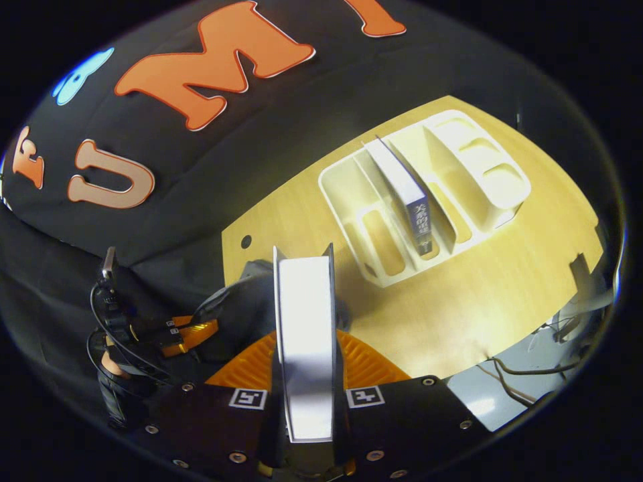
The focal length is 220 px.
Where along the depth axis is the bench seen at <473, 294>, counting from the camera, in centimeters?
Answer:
33.1
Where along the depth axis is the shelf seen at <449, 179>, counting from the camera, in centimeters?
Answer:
37.8
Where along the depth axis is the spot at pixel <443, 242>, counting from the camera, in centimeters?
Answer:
40.3
